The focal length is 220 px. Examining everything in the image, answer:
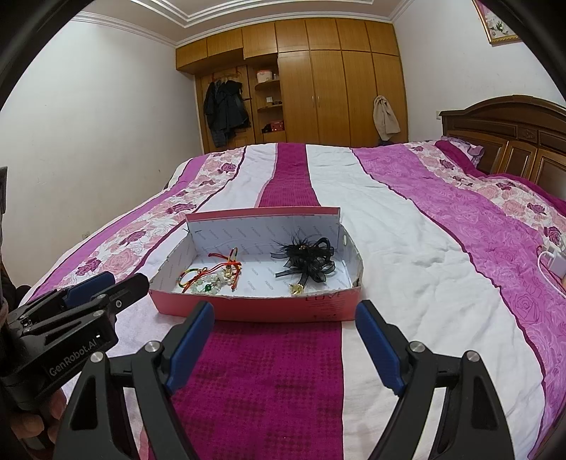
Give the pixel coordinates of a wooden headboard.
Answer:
[513,142]

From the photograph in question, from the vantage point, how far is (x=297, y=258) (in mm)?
310

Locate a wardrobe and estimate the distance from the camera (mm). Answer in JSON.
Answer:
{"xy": [318, 85], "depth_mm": 2042}

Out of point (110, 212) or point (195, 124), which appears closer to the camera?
point (110, 212)

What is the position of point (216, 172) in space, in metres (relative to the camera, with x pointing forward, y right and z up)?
(1.113, -0.369, 0.405)

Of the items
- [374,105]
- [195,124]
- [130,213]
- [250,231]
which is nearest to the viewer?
[250,231]

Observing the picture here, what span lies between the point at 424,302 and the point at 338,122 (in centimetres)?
258.8

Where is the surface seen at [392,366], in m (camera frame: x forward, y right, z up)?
(0.065, 0.041, -0.045)

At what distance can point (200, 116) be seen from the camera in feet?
9.141

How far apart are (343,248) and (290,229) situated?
0.298ft

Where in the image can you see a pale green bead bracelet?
(207, 287)

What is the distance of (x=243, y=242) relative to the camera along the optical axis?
1.240ft

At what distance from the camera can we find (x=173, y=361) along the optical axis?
64 mm

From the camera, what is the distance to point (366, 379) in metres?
0.164

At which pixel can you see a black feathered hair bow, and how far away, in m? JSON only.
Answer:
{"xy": [308, 260], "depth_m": 0.299}

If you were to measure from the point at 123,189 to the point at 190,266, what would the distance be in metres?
1.876

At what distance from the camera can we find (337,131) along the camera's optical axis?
90.75 inches

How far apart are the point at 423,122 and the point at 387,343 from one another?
8.677 feet

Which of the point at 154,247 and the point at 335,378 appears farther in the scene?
the point at 154,247

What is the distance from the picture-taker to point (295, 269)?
0.329m

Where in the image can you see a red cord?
(226, 264)

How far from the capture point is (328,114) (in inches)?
87.19
